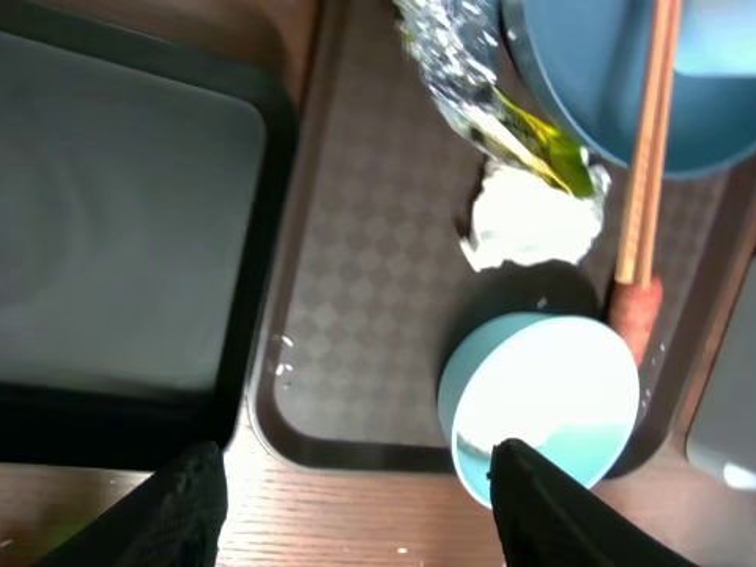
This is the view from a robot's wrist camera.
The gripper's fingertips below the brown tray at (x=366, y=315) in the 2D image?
yes
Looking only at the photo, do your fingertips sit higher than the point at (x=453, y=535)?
yes
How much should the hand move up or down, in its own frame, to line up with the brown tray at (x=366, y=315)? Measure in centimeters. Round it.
down 7
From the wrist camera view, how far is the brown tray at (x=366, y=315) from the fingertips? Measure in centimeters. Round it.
19
